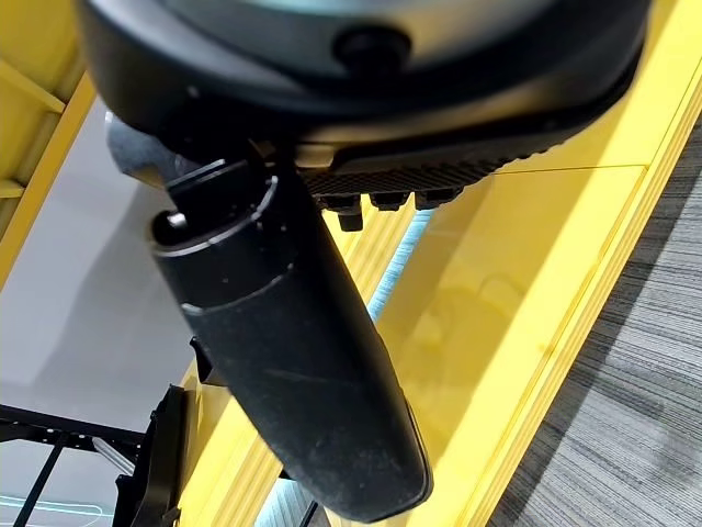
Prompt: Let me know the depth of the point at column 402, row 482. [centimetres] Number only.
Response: 8.5

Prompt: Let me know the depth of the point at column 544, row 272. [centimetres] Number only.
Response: 49.2

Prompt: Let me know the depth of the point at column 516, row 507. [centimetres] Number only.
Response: 61.9

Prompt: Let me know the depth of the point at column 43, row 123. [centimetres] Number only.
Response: 49.9

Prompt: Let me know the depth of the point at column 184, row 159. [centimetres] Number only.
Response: 6.0

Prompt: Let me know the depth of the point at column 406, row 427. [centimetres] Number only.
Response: 8.3

